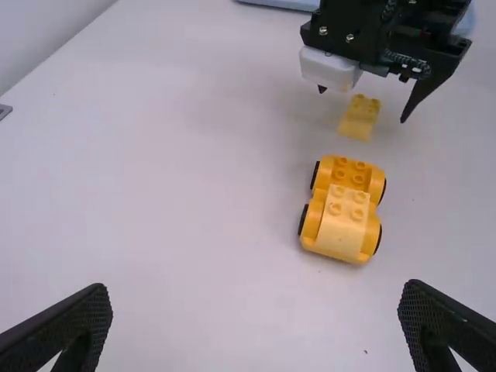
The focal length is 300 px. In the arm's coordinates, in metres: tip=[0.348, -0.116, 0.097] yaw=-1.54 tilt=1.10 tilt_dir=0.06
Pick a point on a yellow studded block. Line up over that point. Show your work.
Yellow studded block: at (359, 120)
Going straight down, the gripper lands at: (267, 360)
Gap right in the picture ≈ 0.101 m
Gap up in the picture ≈ 0.214 m
Picture right, in the arm's axes = (cos(yaw), sin(yaw)) = (cos(-1.54), sin(-1.54)) = (0.031, -1.000)
Picture up, in the arm's axes = (-sin(yaw), cos(yaw)) = (1.000, 0.031)
Move = gap right · picture right + gap up · picture up = 0.101 · (0.031, -1.000) + 0.214 · (1.000, 0.031) = (0.217, -0.094) m
New position = tip + move = (0.348, -0.116) + (0.217, -0.094) = (0.565, -0.210) m
Distance to move = √(0.217² + (-0.094)²) = 0.236 m
Lined up before moving (within 0.02 m)? 0.236 ≥ 0.02, so no
